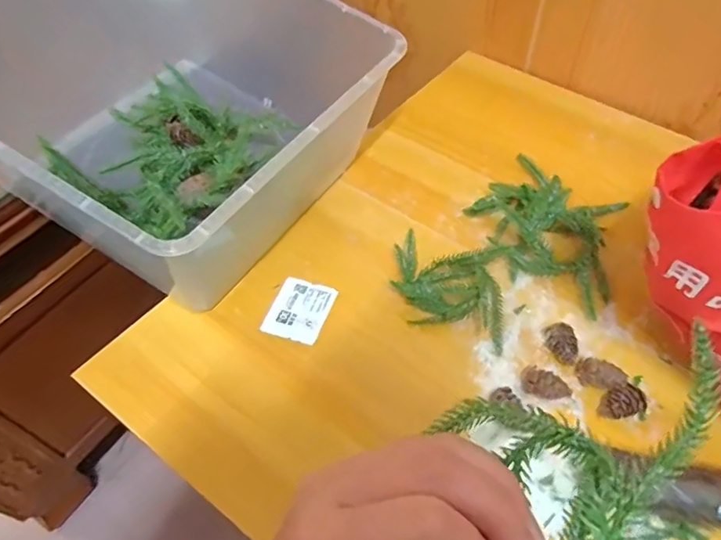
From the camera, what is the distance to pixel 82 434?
0.810 meters

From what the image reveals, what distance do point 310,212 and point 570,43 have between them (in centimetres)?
38.2

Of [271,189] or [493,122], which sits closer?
[271,189]

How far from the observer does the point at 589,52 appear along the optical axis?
0.615 m

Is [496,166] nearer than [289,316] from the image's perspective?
No

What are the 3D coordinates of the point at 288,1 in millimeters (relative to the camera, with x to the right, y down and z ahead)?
(-106, -395, 796)

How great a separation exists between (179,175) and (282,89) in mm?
465

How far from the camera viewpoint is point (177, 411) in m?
0.417

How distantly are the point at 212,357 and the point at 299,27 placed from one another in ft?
1.943

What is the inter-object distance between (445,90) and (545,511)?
510 millimetres

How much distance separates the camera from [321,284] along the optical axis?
0.484 m

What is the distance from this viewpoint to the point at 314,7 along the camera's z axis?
81.6 centimetres

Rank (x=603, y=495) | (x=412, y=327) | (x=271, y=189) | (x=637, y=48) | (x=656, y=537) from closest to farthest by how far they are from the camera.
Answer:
(x=603, y=495)
(x=656, y=537)
(x=412, y=327)
(x=271, y=189)
(x=637, y=48)

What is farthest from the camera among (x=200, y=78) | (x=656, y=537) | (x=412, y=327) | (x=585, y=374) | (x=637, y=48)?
(x=200, y=78)

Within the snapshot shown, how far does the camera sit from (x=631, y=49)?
58.6 cm

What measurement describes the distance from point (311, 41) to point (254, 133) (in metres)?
0.454

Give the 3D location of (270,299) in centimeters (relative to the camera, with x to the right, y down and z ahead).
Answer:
(-7.8, 2.6, 47.6)

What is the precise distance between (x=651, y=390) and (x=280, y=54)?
71.4cm

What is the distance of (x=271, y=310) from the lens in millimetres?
468

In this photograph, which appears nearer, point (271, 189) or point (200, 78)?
point (271, 189)

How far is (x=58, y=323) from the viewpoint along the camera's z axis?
67.6 cm

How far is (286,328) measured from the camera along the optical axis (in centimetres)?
45.8

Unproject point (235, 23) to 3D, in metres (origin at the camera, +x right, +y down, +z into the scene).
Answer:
(-0.180, -0.356, 0.787)
